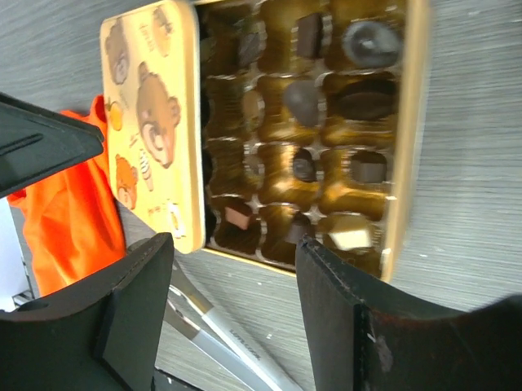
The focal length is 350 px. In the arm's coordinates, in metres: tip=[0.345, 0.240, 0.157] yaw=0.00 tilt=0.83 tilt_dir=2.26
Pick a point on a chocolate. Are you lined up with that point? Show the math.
Chocolate: at (302, 95)
Where the gripper would land if it went straight down: (336, 186)
Error right in the image: about -0.021 m
Error up in the image: about 0.061 m
Image right, in the arm's axes = (cos(yaw), sin(yaw)) = (cos(0.00), sin(0.00)) = (1.000, 0.000)
Image up, in the arm's axes = (-sin(yaw), cos(yaw)) = (0.000, 1.000)
Move = error right * image right + error up * image up = -0.021 * (1.000, 0.000) + 0.061 * (0.000, 1.000) = (-0.021, 0.061) m
New position = tip + move = (0.345, 0.240) + (-0.021, 0.061) = (0.324, 0.301) m
Distance to move = sqrt((-0.021)^2 + 0.061^2) = 0.065 m
Lined up (within 0.02 m)? 0.065 >= 0.02, so no
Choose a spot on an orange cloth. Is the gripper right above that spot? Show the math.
Orange cloth: at (73, 230)
Where the gripper would land if it went straight down: (336, 186)
Error right in the image: about -0.297 m
Error up in the image: about -0.086 m
Image right, in the arm's axes = (cos(yaw), sin(yaw)) = (cos(0.00), sin(0.00)) = (1.000, 0.000)
Image up, in the arm's axes = (-sin(yaw), cos(yaw)) = (0.000, 1.000)
Move = error right * image right + error up * image up = -0.297 * (1.000, 0.000) + (-0.086) * (0.000, 1.000) = (-0.297, -0.086) m
New position = tip + move = (0.345, 0.240) + (-0.297, -0.086) = (0.048, 0.154) m
Distance to move = sqrt((-0.297)^2 + (-0.086)^2) = 0.309 m
Lined up (within 0.02 m)? 0.309 >= 0.02, so no
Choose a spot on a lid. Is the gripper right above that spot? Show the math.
Lid: at (150, 63)
Where the gripper would land if it went straight down: (336, 186)
Error right in the image: about -0.130 m
Error up in the image: about 0.086 m
Image right, in the arm's axes = (cos(yaw), sin(yaw)) = (cos(0.00), sin(0.00)) = (1.000, 0.000)
Image up, in the arm's axes = (-sin(yaw), cos(yaw)) = (0.000, 1.000)
Move = error right * image right + error up * image up = -0.130 * (1.000, 0.000) + 0.086 * (0.000, 1.000) = (-0.130, 0.086) m
New position = tip + move = (0.345, 0.240) + (-0.130, 0.086) = (0.215, 0.326) m
Distance to move = sqrt((-0.130)^2 + 0.086^2) = 0.156 m
Lined up (within 0.02 m)? 0.156 >= 0.02, so no
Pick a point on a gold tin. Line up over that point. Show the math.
Gold tin: at (205, 60)
Where the gripper would land if it went straight down: (336, 186)
Error right in the image: about -0.085 m
Error up in the image: about 0.085 m
Image right, in the arm's axes = (cos(yaw), sin(yaw)) = (cos(0.00), sin(0.00)) = (1.000, 0.000)
Image up, in the arm's axes = (-sin(yaw), cos(yaw)) = (0.000, 1.000)
Move = error right * image right + error up * image up = -0.085 * (1.000, 0.000) + 0.085 * (0.000, 1.000) = (-0.085, 0.085) m
New position = tip + move = (0.345, 0.240) + (-0.085, 0.085) = (0.260, 0.325) m
Distance to move = sqrt((-0.085)^2 + 0.085^2) = 0.120 m
Lined up already (within 0.02 m)? 0.120 >= 0.02, so no
